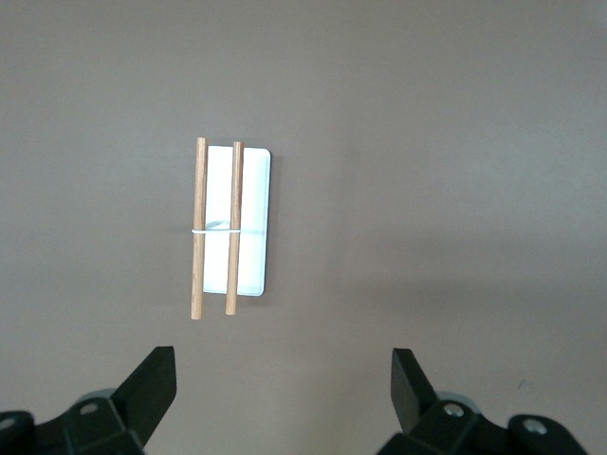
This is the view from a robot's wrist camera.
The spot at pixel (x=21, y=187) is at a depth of 61.1 cm.
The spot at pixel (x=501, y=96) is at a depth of 57.1 cm.
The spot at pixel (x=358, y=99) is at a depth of 57.9 cm.
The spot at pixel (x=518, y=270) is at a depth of 59.6 cm.
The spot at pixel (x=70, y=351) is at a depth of 63.6 cm.
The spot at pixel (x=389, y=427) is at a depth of 62.9 cm.
